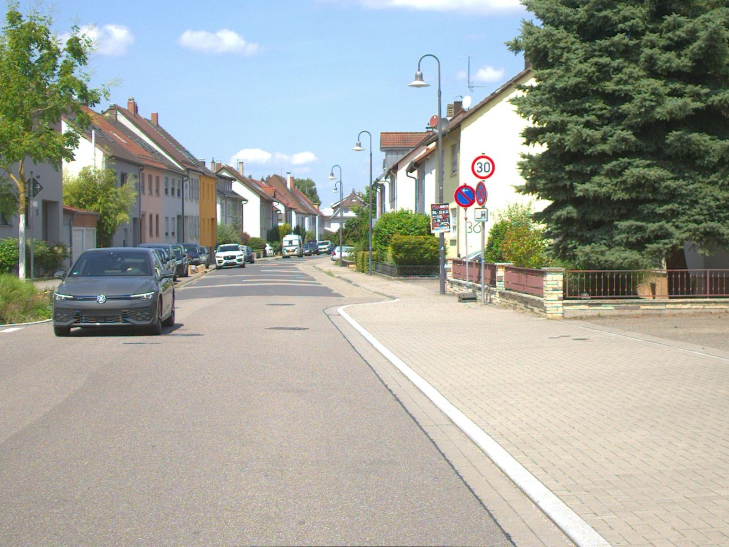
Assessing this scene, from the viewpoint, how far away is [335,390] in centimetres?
1647

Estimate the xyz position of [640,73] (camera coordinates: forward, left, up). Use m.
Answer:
(30.50, -5.39, 3.88)

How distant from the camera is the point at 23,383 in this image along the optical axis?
17640 millimetres

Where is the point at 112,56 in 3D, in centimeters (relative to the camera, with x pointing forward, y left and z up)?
(3543, 574, 489)

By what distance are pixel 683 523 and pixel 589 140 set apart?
22.9 m

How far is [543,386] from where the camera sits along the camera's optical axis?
16432mm

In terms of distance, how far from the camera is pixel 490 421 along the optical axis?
1345cm

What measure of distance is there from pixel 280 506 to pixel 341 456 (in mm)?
2267

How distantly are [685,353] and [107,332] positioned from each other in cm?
1055

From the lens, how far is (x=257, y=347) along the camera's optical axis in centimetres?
2339

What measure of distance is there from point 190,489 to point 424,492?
150cm

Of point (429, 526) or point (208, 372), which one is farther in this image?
point (208, 372)

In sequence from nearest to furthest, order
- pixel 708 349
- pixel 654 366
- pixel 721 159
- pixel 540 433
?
pixel 540 433 < pixel 654 366 < pixel 708 349 < pixel 721 159

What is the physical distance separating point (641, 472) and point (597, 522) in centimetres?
174

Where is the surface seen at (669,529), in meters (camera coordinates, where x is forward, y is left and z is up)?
(8.31, -1.62, -1.35)

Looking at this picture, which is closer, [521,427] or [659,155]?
[521,427]

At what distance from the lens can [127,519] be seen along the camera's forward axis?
8.70 metres

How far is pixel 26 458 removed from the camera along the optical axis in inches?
437

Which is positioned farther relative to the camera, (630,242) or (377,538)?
(630,242)

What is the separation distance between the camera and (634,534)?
8289mm

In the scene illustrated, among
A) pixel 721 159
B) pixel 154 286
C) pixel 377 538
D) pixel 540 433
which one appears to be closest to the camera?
pixel 377 538

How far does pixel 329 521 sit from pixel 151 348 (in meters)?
14.6

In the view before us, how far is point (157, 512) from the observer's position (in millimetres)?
9019
